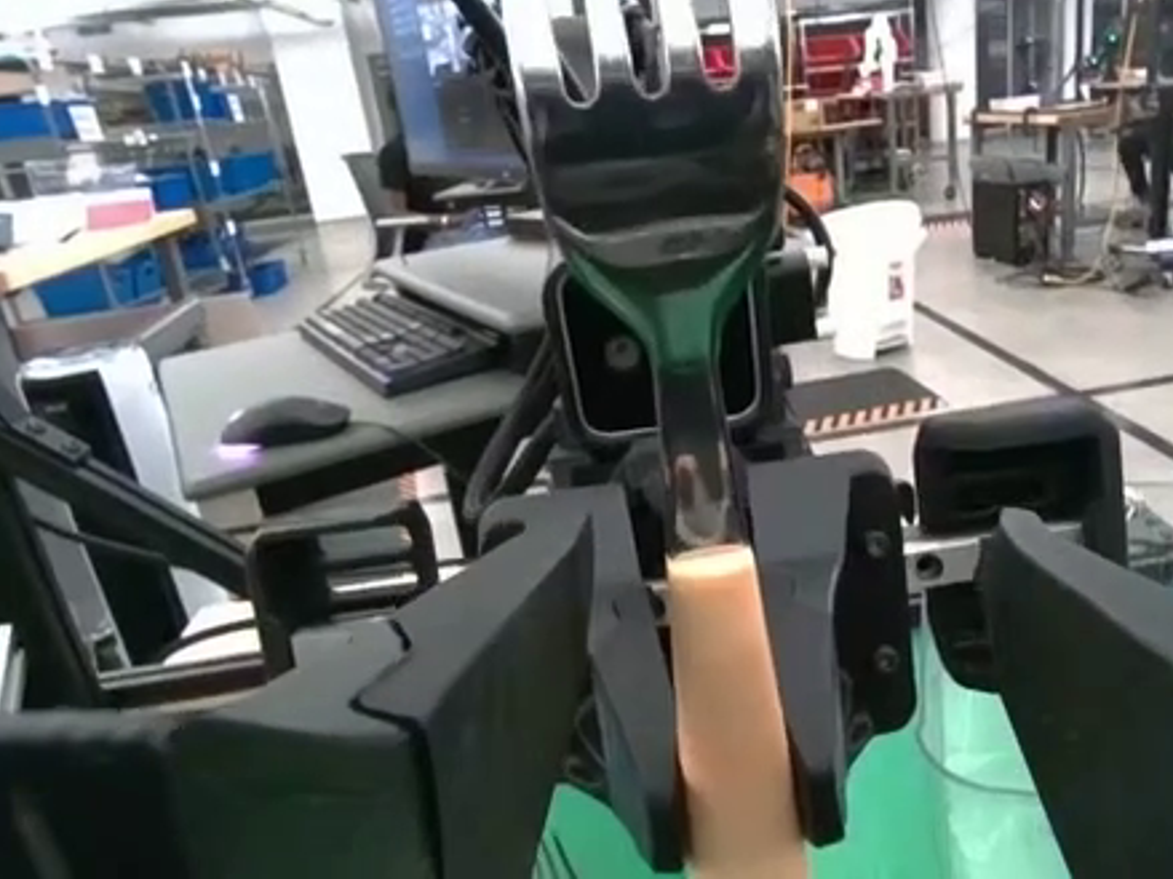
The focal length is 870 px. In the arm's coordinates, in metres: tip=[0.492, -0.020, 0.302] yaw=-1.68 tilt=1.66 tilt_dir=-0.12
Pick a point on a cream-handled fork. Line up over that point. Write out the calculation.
Cream-handled fork: at (658, 169)
Spot straight below the gripper: (808, 728)
Offset right in the image ≈ -0.011 m
Offset up in the image ≈ 0.013 m
Image right, in the arm's axes = (cos(yaw), sin(yaw)) = (cos(-1.68), sin(-1.68)) = (-0.109, -0.994)
Image up, in the arm's axes = (-sin(yaw), cos(yaw)) = (0.994, -0.109)
Move = offset right × image right + offset up × image up = -0.011 × (-0.109, -0.994) + 0.013 × (0.994, -0.109) = (0.014, 0.010) m
Goal = tip + move = (0.492, -0.020) + (0.014, 0.010) = (0.506, -0.010) m
Length of the move = √(0.014² + 0.010²) = 0.017 m
Lined up before the move (within 0.02 m)? 0.017 < 0.02, so yes
